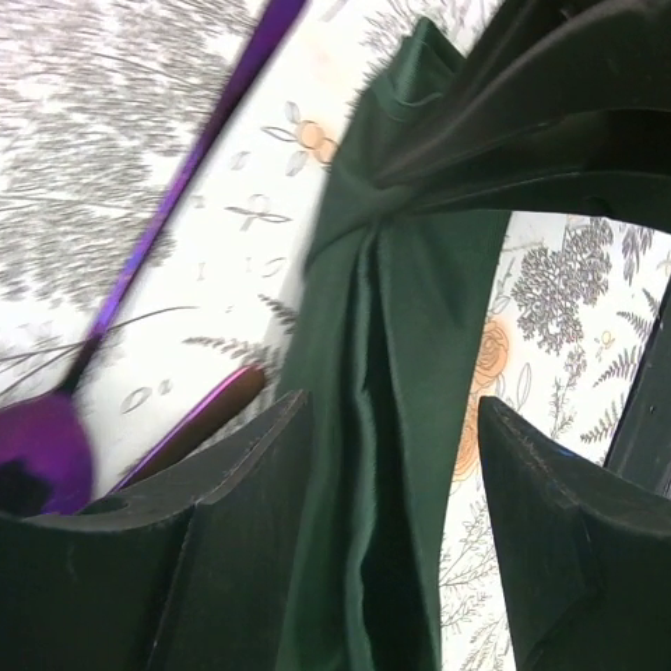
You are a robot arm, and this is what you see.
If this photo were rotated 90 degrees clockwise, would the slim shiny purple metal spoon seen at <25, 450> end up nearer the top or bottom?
top
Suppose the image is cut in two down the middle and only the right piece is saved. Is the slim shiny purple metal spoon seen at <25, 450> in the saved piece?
no
